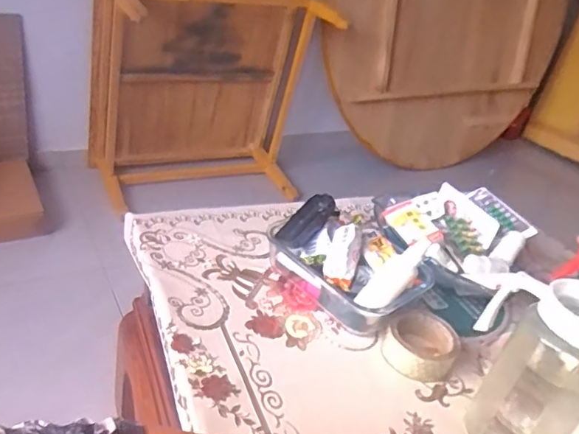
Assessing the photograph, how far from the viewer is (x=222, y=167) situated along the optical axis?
211.5 cm

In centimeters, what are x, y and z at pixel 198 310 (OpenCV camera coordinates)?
(-12.6, 12.7, 68.7)

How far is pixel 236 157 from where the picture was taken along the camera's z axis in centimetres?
215.3

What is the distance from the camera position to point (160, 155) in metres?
2.04

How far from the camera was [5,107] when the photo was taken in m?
1.62

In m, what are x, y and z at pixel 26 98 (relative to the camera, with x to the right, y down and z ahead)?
(-0.956, -0.432, 1.708)

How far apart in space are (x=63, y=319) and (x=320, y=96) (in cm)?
142.8

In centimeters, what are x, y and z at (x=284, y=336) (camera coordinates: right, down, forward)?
(-1.0, 15.7, 68.6)

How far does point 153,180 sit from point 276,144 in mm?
557

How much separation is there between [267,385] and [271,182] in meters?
1.57

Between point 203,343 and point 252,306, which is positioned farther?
point 252,306

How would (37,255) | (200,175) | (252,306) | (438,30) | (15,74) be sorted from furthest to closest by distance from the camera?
(438,30), (200,175), (15,74), (37,255), (252,306)

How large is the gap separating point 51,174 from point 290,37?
105.4 cm

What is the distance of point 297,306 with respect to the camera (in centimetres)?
74.2

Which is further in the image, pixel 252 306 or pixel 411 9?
pixel 411 9

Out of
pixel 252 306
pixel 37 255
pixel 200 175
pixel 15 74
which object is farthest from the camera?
pixel 200 175

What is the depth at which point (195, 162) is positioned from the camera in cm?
208.2

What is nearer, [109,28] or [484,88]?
[109,28]

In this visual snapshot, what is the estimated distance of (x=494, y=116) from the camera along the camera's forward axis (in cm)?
252.4

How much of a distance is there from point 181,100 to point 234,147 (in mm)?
320

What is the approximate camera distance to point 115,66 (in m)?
1.64

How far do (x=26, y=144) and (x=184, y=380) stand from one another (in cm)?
144.9

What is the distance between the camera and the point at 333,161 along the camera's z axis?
2.52 metres
